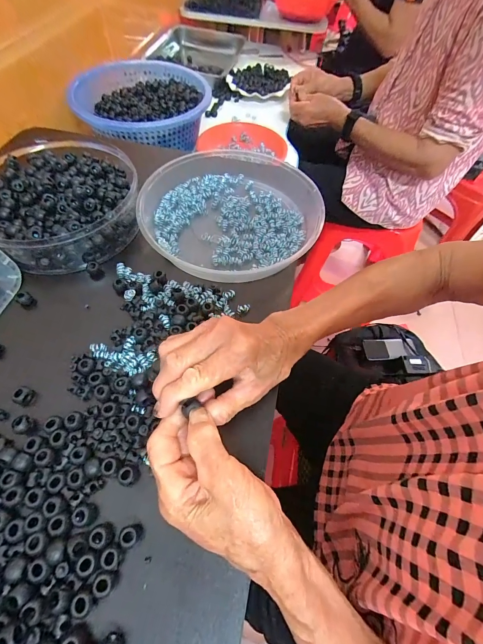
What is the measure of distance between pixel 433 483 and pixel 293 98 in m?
0.85

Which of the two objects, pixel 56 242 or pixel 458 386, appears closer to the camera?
pixel 458 386

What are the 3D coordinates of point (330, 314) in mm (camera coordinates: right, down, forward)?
(88, -8, 292)

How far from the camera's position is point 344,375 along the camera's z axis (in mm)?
729

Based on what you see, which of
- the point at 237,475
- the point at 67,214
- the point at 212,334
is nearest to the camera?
the point at 237,475

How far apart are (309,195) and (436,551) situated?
0.38 metres

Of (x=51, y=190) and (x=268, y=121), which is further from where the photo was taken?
(x=268, y=121)

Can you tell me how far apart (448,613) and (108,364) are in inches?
11.77

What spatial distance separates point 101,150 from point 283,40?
1.06 m

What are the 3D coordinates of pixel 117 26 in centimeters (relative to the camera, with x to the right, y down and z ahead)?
(-40.7, -97.4, 92.2)

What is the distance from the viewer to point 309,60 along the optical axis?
3.171 ft

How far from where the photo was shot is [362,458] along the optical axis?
0.34m

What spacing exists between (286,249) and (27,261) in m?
0.31

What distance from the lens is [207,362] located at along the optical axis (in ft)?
0.73

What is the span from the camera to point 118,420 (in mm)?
258

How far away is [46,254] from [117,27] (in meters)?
1.09

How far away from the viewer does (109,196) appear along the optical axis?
0.35 meters

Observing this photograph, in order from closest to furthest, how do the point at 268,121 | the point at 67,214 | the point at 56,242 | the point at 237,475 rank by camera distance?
the point at 237,475 < the point at 56,242 < the point at 67,214 < the point at 268,121

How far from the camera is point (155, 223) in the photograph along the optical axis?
38.1 centimetres

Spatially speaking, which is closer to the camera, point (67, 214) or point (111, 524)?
point (111, 524)

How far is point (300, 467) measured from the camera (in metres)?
0.49

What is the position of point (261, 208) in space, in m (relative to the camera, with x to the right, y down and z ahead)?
(0.027, -0.161, 0.408)

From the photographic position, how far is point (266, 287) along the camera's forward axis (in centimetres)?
34.8
